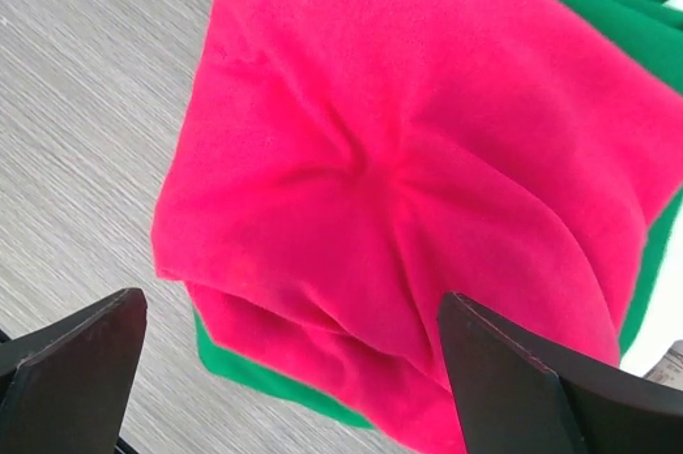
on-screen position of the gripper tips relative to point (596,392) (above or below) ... Above
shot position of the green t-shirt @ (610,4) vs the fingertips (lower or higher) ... Higher
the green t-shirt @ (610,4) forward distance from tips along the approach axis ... 0.089 metres
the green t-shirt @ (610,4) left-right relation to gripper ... Right
